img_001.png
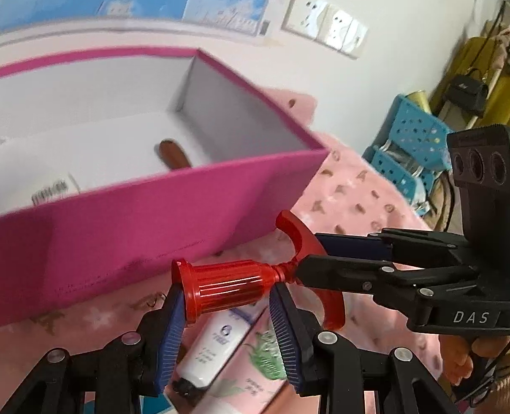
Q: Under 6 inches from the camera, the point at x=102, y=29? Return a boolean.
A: false
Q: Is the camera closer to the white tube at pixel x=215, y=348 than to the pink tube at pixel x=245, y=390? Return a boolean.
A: false
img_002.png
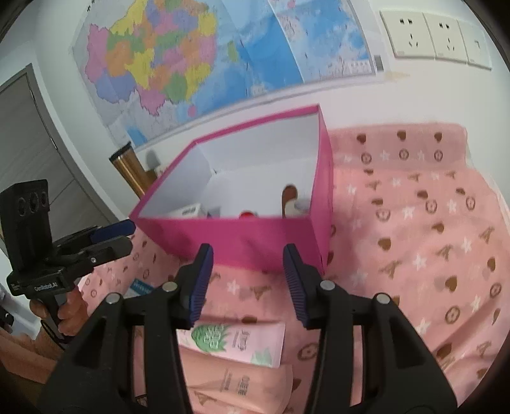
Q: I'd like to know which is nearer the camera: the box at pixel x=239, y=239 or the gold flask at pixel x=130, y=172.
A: the box
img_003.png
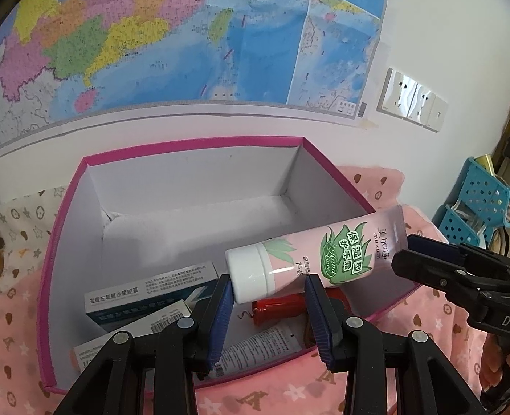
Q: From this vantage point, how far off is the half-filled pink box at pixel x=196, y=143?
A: 9.8 inches
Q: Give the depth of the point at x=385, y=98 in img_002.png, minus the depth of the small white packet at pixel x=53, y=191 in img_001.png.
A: 4.0 inches
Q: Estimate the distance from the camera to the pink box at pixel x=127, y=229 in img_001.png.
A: 4.8 inches
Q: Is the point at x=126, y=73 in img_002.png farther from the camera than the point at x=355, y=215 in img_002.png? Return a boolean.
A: true
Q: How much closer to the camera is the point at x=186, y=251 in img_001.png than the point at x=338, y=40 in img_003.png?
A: 1.9 inches
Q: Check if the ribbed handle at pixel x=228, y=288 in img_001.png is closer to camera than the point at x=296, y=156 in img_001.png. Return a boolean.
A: true
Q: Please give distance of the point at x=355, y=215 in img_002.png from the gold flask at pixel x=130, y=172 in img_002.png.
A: 21.9 inches
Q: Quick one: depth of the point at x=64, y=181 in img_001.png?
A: 5.5 inches
